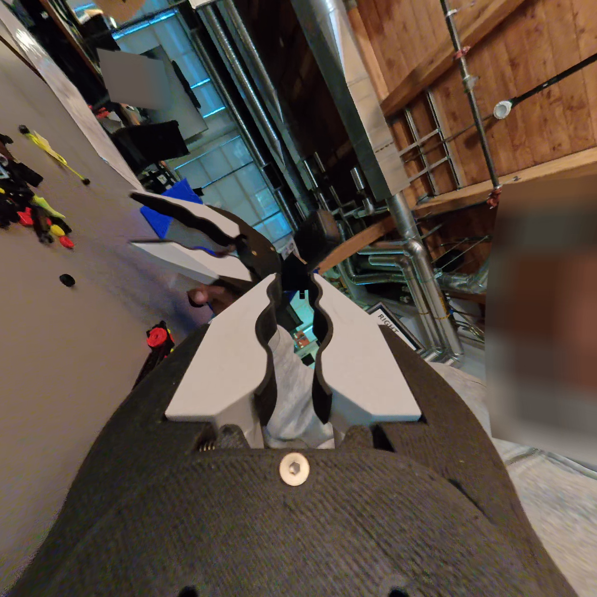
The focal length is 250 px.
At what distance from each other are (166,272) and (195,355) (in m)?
0.343

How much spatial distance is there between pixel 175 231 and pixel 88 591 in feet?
0.817

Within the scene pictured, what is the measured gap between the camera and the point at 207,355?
0.081 meters

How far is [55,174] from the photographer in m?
0.230

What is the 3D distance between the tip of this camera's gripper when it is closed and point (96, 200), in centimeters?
28.5

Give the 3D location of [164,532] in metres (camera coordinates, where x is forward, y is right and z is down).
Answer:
(0.042, -0.022, 0.039)

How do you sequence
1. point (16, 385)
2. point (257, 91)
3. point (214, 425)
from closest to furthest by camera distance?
point (214, 425)
point (16, 385)
point (257, 91)

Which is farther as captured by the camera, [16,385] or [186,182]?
[186,182]

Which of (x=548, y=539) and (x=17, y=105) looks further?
(x=17, y=105)

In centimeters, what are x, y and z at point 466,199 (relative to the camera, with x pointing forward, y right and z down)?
(246.1, 165.5, -97.6)

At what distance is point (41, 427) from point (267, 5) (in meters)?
5.538

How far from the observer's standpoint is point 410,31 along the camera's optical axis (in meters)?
2.470

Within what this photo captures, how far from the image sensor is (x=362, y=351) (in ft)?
0.270

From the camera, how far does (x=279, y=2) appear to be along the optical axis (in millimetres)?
3386

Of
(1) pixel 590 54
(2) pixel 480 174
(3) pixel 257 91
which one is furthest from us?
(3) pixel 257 91

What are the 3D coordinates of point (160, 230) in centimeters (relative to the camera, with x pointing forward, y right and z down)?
(47.0, -25.9, -12.7)

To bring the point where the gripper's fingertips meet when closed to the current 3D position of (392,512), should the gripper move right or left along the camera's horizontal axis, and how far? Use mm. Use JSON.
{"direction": "right", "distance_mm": 17}

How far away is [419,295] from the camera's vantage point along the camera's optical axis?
3.047 metres

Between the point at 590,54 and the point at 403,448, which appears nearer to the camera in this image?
the point at 403,448

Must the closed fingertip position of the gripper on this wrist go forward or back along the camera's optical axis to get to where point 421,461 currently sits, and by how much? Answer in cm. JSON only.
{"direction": "back", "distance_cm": 9.8}

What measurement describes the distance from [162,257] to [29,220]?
7.3 centimetres

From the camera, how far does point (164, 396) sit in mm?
68

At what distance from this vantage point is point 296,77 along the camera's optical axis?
3.952 m

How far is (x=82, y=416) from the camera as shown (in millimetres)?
113

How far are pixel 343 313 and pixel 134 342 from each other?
0.168 metres

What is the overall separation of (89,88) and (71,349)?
9.348 ft

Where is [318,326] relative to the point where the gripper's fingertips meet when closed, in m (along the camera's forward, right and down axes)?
(-0.046, 0.008, 0.026)
